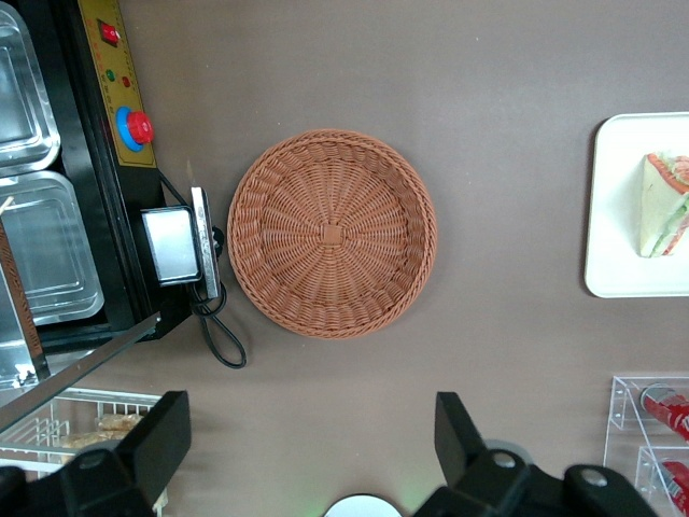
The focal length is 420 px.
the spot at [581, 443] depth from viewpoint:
68cm.
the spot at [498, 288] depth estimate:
64cm.
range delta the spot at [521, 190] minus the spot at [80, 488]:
52cm.
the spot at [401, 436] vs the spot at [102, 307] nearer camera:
The spot at [102, 307].
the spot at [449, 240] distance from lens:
63cm.
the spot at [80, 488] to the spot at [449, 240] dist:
58cm.
